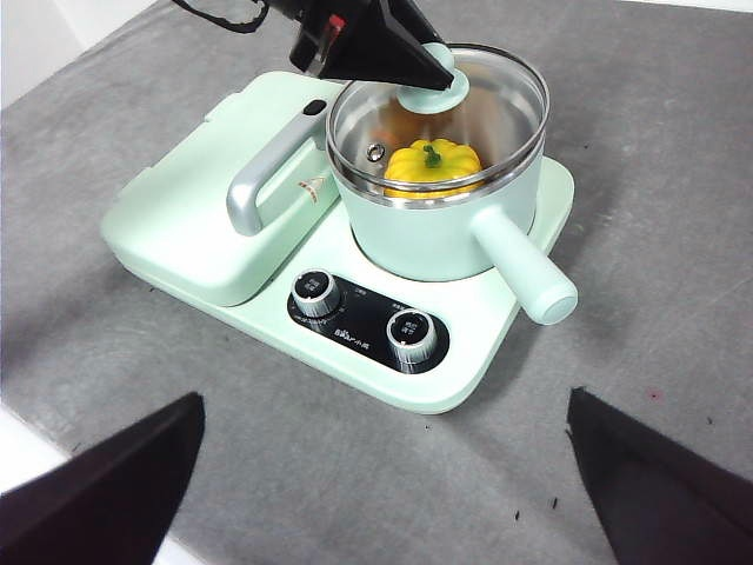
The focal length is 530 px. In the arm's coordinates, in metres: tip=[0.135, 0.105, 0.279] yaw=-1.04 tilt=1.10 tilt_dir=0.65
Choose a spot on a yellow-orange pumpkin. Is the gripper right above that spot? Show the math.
Yellow-orange pumpkin: pixel (434, 166)
Going straight down, the gripper lands: below the image
Gap right in the image ≈ 0.005 m
Gap up in the image ≈ 0.269 m
Image right, in the arm's axes = (cos(yaw), sin(yaw)) = (cos(-1.04), sin(-1.04)) = (0.506, -0.862)
Image up, in the arm's axes = (-sin(yaw), cos(yaw)) = (0.862, 0.506)
Move = gap right × image right + gap up × image up = 0.005 × (0.506, -0.862) + 0.269 × (0.862, 0.506) = (0.234, 0.132) m
Target = tip + move = (0.135, 0.105) + (0.234, 0.132) = (0.369, 0.237) m
Distance to move = √(0.234² + 0.132²) = 0.269 m
Lined up (within 0.02 m)? 0.269 ≥ 0.02, so no
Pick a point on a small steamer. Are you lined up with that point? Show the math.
Small steamer: pixel (437, 241)
Going straight down, the gripper lands: below the image
Gap right in the image ≈ 0.002 m
Gap up in the image ≈ 0.201 m
Image right, in the arm's axes = (cos(yaw), sin(yaw)) = (cos(-1.04), sin(-1.04)) = (0.506, -0.862)
Image up, in the arm's axes = (-sin(yaw), cos(yaw)) = (0.862, 0.506)
Move = gap right × image right + gap up × image up = 0.002 × (0.506, -0.862) + 0.201 × (0.862, 0.506) = (0.174, 0.100) m
Target = tip + move = (0.135, 0.105) + (0.174, 0.100) = (0.309, 0.205) m
Distance to move = √(0.174² + 0.100²) = 0.201 m
Lined up (within 0.02 m)? 0.201 ≥ 0.02, so no
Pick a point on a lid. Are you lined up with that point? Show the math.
Lid: pixel (493, 93)
Going straight down, the gripper lands: below the image
Gap right in the image ≈ 0.054 m
Gap up in the image ≈ 0.298 m
Image right, in the arm's axes = (cos(yaw), sin(yaw)) = (cos(-1.04), sin(-1.04)) = (0.506, -0.862)
Image up, in the arm's axes = (-sin(yaw), cos(yaw)) = (0.862, 0.506)
Move = gap right × image right + gap up × image up = 0.054 × (0.506, -0.862) + 0.298 × (0.862, 0.506) = (0.284, 0.104) m
Target = tip + move = (0.135, 0.105) + (0.284, 0.104) = (0.419, 0.209) m
Distance to move = √(0.284² + 0.104²) = 0.302 m
Lined up (within 0.02 m)? 0.302 ≥ 0.02, so no
